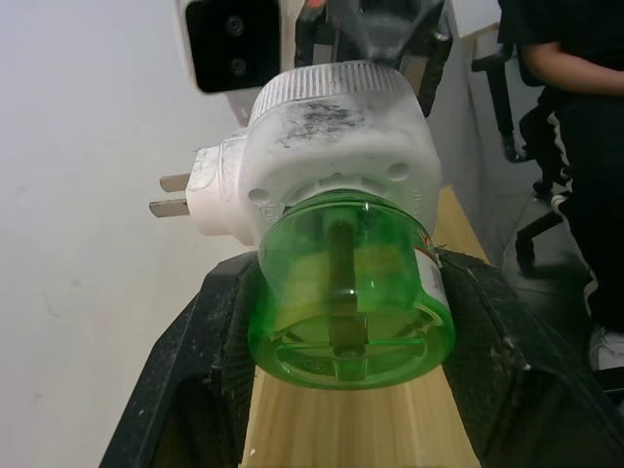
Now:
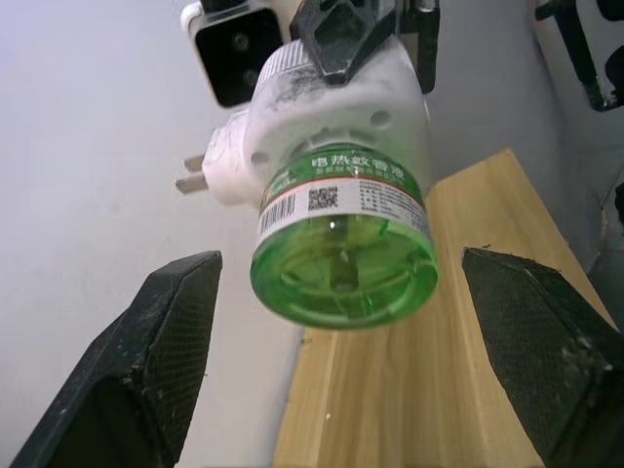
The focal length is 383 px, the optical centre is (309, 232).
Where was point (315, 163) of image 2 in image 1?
moved
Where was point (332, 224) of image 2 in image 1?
moved
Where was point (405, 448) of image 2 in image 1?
out of view
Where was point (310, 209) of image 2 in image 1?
moved
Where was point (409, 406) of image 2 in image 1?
[344, 438]
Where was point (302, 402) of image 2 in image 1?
hidden
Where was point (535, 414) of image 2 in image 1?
on the gripper
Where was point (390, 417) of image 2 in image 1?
[323, 450]
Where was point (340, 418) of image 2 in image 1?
[267, 449]
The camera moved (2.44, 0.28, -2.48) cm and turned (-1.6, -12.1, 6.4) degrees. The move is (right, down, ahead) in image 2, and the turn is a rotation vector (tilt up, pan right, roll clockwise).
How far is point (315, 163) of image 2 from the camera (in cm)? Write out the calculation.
Match in image 1: it moved, so can't triangulate
Depth by eye ≈ 9.2 cm
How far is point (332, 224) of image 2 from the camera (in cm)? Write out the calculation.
Match in image 1: it moved, so can't triangulate
Depth by eye ≈ 8.1 cm
